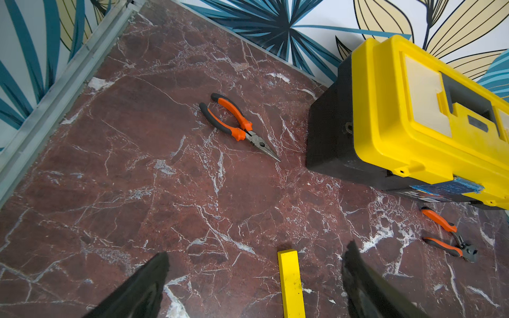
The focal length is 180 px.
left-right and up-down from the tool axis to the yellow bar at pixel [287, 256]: Right: 52mm, then down: 171mm.
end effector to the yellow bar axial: 124mm.
